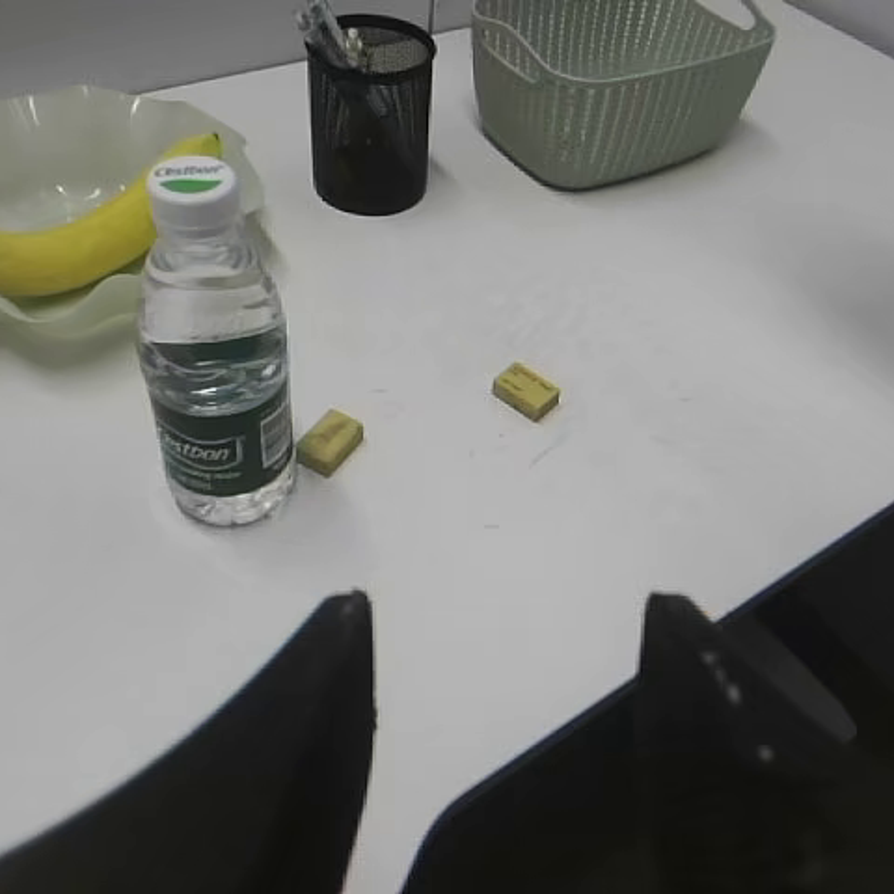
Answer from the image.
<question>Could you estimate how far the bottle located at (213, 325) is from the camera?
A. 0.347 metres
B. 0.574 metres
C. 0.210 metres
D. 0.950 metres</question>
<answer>A</answer>
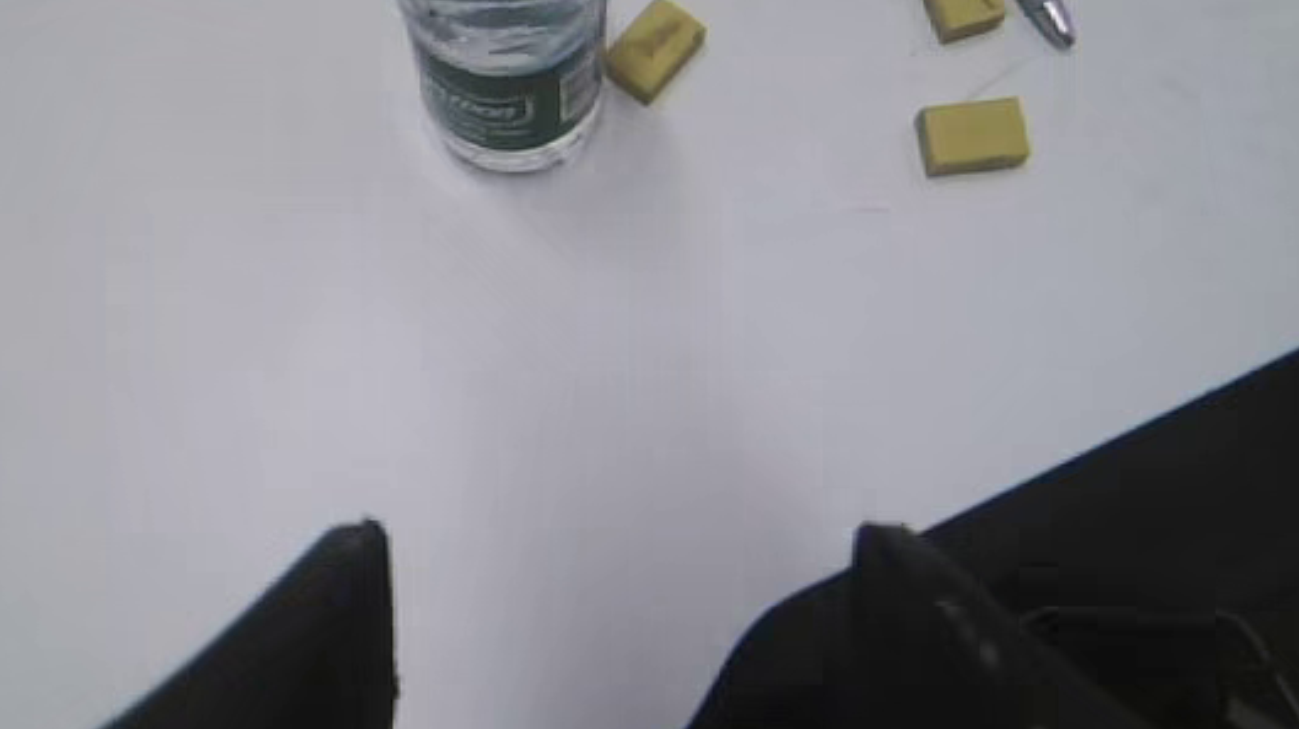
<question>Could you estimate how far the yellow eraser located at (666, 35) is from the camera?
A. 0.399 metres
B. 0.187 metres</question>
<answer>A</answer>
